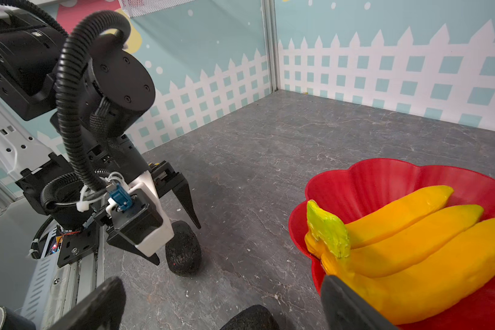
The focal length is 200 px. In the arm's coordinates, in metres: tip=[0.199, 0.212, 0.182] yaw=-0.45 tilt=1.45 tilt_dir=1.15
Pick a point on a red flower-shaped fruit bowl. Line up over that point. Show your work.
Red flower-shaped fruit bowl: pixel (378, 172)
Going straight down, the gripper lands: below the image
Offset right in the image ≈ 0.217 m
Offset up in the image ≈ 0.206 m
Image right, in the arm's axes = (cos(yaw), sin(yaw)) = (cos(-0.45), sin(-0.45)) = (0.900, -0.435)
Image up, in the arm's axes = (-sin(yaw), cos(yaw)) = (0.435, 0.900)
Move = offset right × image right + offset up × image up = 0.217 × (0.900, -0.435) + 0.206 × (0.435, 0.900) = (0.285, 0.091) m
New position = tip + move = (0.199, 0.212) + (0.285, 0.091) = (0.484, 0.303) m
Length of the move = √(0.285² + 0.091²) = 0.299 m
Already lined up (within 0.02 m)? 0.299 ≥ 0.02, so no
